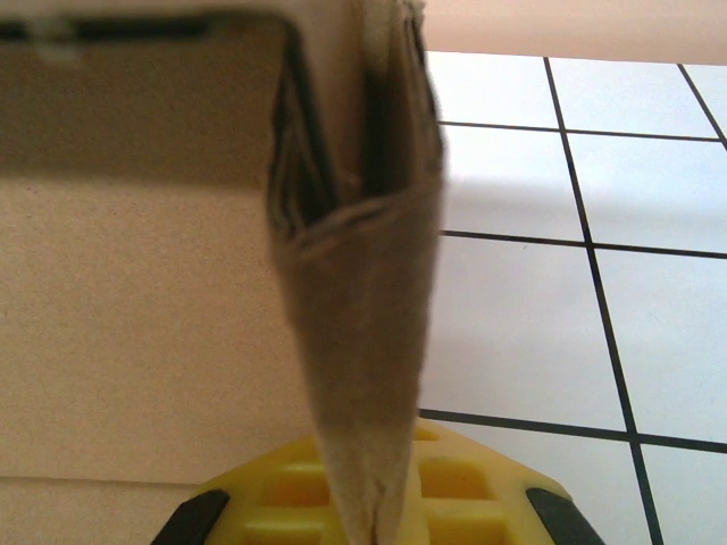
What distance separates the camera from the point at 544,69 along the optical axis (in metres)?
0.338

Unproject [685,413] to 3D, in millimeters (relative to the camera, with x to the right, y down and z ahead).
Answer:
(129, 55, 178)

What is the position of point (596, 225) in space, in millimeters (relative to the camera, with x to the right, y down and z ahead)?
(126, -28, 241)

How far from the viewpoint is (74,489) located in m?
0.154

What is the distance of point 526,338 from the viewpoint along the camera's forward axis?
7.87 inches

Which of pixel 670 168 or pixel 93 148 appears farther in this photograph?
pixel 670 168

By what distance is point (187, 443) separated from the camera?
0.129m

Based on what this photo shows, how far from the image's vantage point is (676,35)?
0.340 metres

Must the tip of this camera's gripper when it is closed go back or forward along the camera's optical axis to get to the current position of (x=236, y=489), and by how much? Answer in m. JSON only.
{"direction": "back", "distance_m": 0.029}

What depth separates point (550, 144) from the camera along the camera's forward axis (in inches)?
11.15

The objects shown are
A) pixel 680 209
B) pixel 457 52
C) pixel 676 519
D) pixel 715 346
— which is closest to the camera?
pixel 676 519

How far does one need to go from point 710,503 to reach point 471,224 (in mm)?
153

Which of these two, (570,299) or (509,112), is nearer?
(570,299)

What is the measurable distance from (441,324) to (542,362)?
0.046m

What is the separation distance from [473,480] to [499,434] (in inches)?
4.60

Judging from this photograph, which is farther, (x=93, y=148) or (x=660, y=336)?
(x=660, y=336)

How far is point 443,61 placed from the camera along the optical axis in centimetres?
34.7

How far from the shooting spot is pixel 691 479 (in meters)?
0.163

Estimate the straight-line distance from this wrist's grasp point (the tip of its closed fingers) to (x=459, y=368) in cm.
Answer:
10.7

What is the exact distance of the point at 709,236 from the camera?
9.23 inches

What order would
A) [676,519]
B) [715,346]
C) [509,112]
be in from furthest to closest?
[509,112] → [715,346] → [676,519]

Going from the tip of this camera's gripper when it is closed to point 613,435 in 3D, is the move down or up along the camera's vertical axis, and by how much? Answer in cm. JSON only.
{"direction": "down", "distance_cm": 2.7}

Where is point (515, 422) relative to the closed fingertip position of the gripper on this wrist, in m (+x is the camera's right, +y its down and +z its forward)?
(0.058, 0.023, 0.084)

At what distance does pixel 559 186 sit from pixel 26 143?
0.255m

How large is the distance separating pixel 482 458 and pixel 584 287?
171 mm

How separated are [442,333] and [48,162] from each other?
0.536 feet

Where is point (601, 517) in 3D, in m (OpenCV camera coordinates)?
(0.084, 0.085, 0.157)
